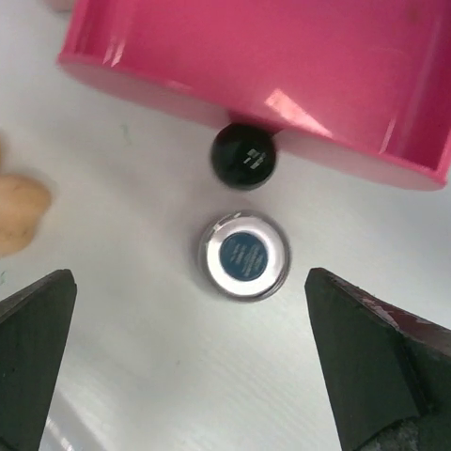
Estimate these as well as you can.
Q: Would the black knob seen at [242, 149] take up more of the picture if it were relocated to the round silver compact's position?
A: no
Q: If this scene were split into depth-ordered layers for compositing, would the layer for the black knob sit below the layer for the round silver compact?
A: no
